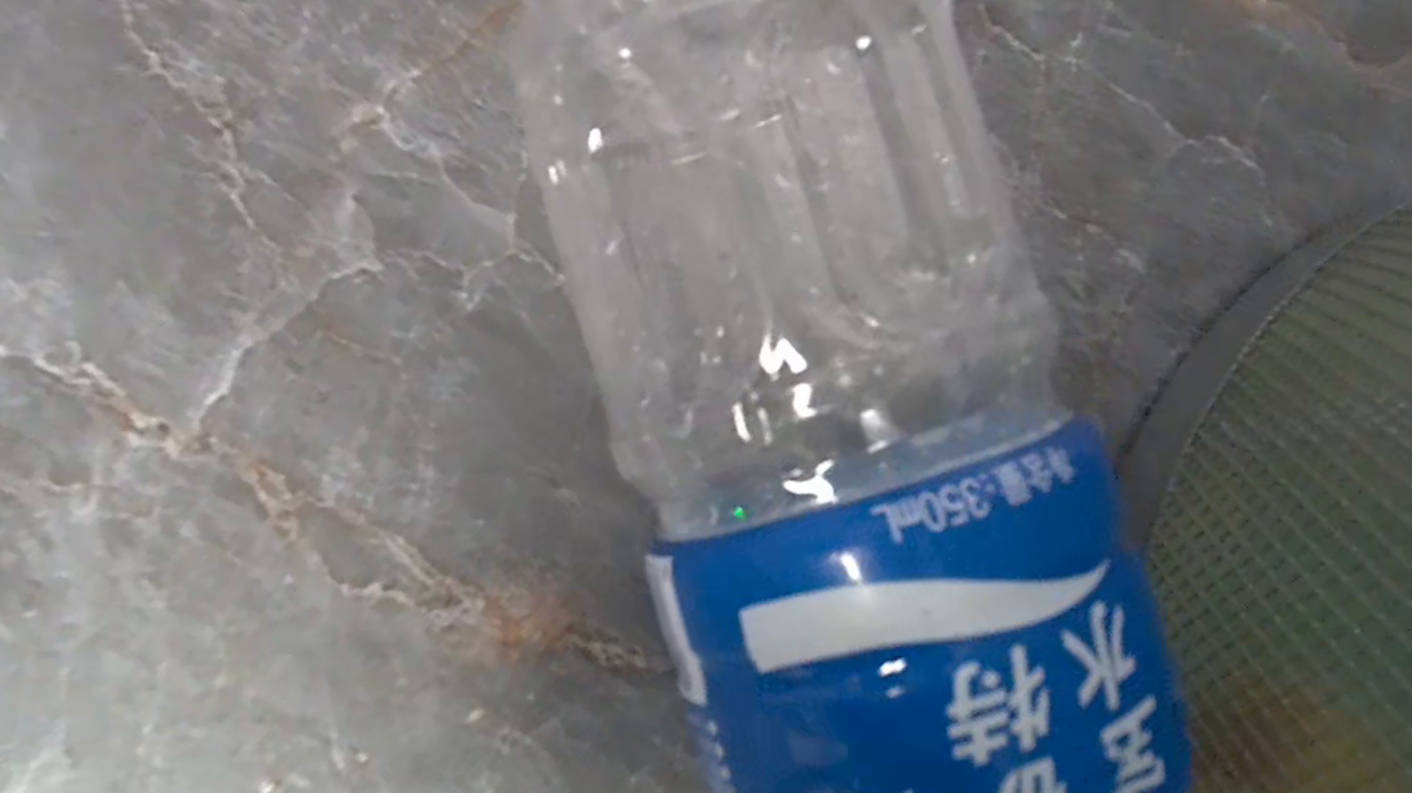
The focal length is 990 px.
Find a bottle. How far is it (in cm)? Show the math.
Location: (904, 603)
Edges: (656, 608), (1109, 473)
Apparent size = sqrt((1109 - 656)^2 + (608 - 473)^2) = 473 px
Physical size ≈ 5.8 cm
Depth = focal length * physical size / apparent size = 990 * 5.8 / 473 = 12.1 cm
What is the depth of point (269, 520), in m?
0.16
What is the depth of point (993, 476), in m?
0.11
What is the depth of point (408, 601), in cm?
16.4
